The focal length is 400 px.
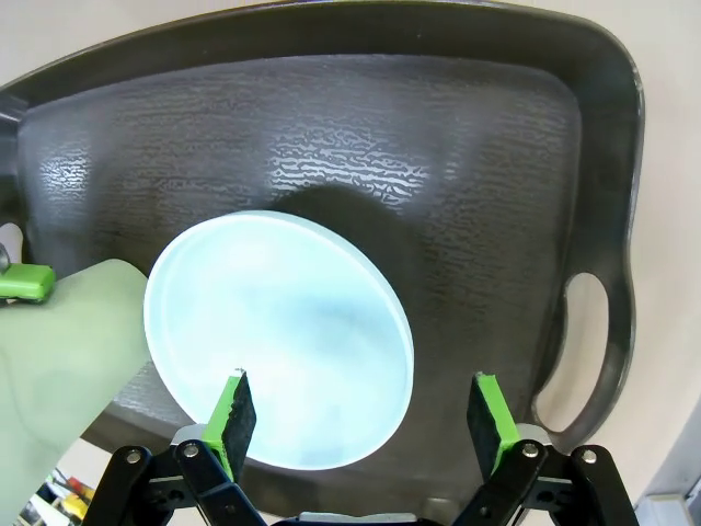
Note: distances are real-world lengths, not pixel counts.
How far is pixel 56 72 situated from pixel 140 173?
3.48 inches

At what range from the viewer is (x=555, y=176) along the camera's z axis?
154 millimetres

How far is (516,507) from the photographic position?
7.3cm

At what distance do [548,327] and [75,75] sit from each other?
11.38 inches

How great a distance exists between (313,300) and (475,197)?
0.268ft

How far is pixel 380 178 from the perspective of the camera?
0.169m

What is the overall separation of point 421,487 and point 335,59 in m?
0.247

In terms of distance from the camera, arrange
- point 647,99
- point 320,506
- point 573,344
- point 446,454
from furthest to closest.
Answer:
point 320,506 > point 446,454 > point 573,344 > point 647,99

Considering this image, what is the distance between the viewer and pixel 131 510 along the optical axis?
0.073 meters

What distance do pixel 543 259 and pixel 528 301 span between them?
2.2 cm

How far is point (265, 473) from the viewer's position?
252 mm

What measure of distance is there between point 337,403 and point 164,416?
170mm

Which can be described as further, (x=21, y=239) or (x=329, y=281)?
(x=21, y=239)

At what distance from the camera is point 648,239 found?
15.4cm

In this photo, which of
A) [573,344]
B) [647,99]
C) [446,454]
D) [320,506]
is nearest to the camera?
[647,99]

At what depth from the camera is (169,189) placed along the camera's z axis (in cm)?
19.0

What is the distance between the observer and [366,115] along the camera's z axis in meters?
0.160

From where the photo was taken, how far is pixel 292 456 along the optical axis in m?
0.164

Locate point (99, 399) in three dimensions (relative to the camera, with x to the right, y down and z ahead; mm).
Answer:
(-122, 62, 159)

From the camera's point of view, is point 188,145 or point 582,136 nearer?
point 582,136

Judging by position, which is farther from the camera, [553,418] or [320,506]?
[320,506]

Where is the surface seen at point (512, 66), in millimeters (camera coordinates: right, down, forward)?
(67, -85, 142)

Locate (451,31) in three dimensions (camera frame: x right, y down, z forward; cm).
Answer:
(3.9, -9.3, 13.2)
